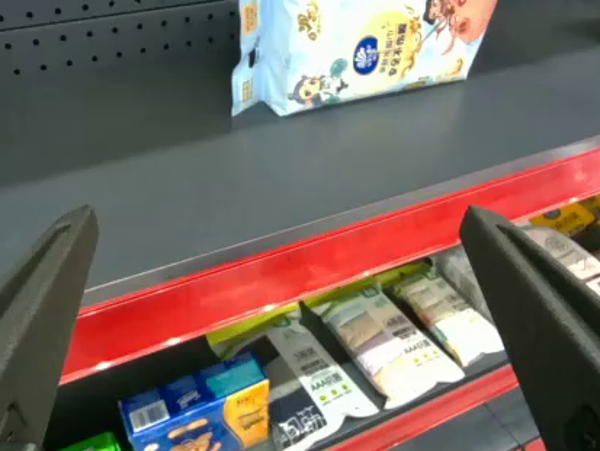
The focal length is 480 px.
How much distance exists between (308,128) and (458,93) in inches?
6.41

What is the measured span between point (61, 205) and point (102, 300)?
0.319ft

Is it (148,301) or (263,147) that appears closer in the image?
(148,301)

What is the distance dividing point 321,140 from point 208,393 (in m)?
0.303

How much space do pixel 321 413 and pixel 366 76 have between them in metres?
0.420

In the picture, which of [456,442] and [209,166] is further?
[456,442]

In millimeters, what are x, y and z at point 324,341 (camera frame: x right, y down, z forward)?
(36, 176, 725)

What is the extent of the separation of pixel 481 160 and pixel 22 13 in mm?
421

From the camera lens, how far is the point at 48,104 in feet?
1.386

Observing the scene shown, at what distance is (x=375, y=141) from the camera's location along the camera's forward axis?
0.401m

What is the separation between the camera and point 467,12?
1.435 feet

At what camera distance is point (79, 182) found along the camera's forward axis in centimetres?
33.6

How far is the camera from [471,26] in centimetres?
45.0

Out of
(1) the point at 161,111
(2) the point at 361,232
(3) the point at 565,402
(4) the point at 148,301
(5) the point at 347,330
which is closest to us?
(3) the point at 565,402

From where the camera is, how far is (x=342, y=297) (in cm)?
78.8

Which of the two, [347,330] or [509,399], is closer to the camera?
[347,330]

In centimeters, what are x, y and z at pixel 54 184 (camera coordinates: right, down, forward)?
(-18.2, -3.1, 33.4)

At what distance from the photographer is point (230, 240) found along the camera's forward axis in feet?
0.979

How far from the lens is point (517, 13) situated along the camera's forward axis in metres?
0.659

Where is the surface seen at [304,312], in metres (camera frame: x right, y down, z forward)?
(0.005, 0.139, 0.763)

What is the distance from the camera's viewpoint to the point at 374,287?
80.7cm

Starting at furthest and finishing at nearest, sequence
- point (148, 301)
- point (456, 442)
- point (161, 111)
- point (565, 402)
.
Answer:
point (456, 442) > point (161, 111) > point (148, 301) > point (565, 402)

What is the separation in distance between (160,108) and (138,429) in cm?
32.5
